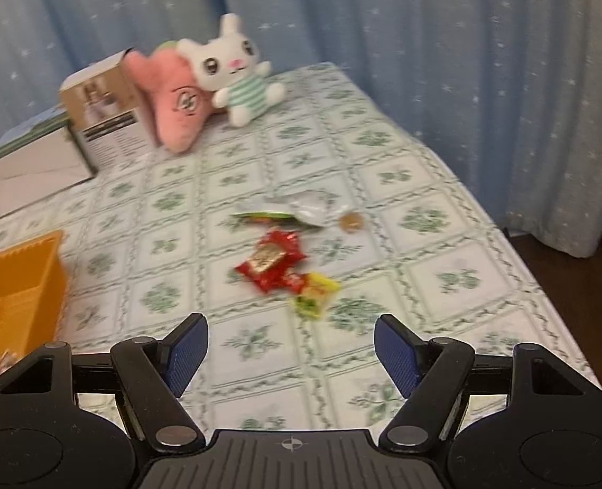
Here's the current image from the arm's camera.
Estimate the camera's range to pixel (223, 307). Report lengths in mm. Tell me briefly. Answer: The distance from the camera to pixel (223, 307) is 397 mm.
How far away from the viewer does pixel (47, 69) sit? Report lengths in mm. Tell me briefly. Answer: Pixel (47, 69) appears at a camera distance of 825 mm.
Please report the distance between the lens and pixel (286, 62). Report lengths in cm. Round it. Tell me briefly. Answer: Measured from the camera, pixel (286, 62) is 80 cm away.
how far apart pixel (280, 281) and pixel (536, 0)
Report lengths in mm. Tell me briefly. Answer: Pixel (536, 0) lies at a distance from pixel (280, 281) of about 890 mm.
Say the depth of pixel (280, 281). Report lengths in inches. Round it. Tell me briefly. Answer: Measured from the camera, pixel (280, 281) is 15 in away.
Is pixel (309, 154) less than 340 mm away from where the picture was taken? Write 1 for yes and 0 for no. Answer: 0
